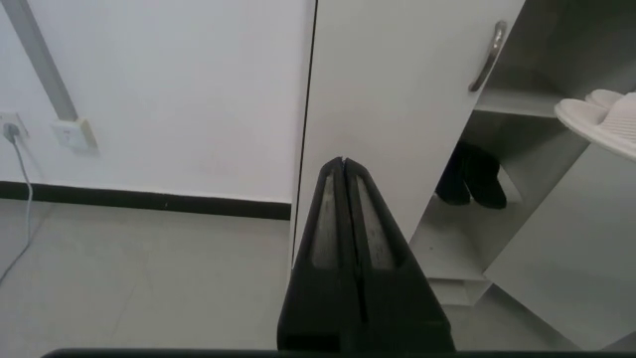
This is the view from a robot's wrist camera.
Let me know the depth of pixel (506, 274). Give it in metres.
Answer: 0.703 metres
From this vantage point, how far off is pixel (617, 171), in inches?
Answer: 19.3 inches
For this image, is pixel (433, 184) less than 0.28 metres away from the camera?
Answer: No
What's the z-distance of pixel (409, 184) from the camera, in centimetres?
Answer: 53.2 centimetres
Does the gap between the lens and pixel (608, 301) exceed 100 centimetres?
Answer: No
